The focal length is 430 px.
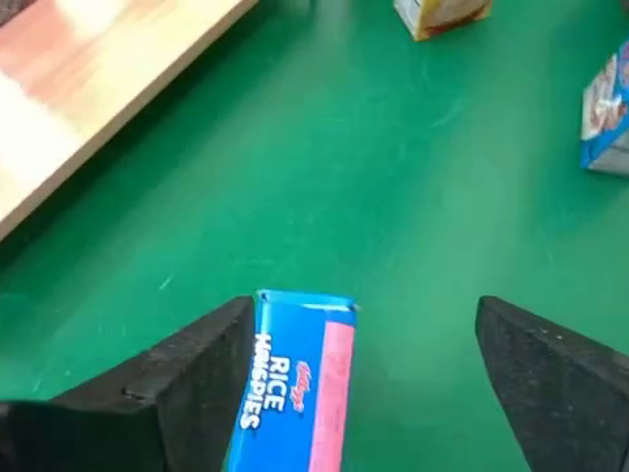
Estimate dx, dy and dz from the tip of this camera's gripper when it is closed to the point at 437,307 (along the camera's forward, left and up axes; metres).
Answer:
(0.173, -0.069, -0.028)

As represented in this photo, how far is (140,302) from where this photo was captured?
292 millimetres

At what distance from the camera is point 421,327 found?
0.914 ft

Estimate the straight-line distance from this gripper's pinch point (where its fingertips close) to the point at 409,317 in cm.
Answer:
18.2

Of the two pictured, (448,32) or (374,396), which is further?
(448,32)

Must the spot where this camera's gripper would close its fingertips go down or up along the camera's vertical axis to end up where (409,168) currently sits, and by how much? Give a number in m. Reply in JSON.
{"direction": "up", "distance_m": 0.071}

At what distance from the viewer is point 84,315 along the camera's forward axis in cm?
29.1

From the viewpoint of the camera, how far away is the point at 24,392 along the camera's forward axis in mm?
276

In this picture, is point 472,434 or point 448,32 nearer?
point 472,434

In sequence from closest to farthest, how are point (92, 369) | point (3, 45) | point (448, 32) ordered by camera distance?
1. point (92, 369)
2. point (3, 45)
3. point (448, 32)

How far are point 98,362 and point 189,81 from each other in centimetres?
22.6

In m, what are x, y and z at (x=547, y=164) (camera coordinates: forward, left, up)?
(0.315, -0.177, 0.054)

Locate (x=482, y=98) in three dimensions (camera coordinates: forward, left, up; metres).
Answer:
(0.338, -0.136, 0.111)

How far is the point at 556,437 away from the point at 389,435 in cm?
20.3

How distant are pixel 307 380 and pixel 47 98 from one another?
0.277m

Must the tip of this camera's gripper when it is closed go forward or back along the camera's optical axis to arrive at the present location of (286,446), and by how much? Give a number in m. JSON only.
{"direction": "forward", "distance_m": 0.037}

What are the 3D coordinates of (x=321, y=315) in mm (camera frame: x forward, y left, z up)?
(159, -3, -30)

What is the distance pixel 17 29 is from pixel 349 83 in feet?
0.829

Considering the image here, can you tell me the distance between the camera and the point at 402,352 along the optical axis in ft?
0.897

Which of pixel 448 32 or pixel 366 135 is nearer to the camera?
pixel 366 135

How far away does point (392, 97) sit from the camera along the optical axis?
1.119 feet

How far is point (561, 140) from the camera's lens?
1.055 ft

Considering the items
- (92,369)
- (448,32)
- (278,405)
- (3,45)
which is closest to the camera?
(278,405)

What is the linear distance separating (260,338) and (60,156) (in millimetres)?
212

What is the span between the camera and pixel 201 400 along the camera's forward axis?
7.3 cm

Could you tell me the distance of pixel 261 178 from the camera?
1.051 ft

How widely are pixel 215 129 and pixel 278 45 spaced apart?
0.313ft
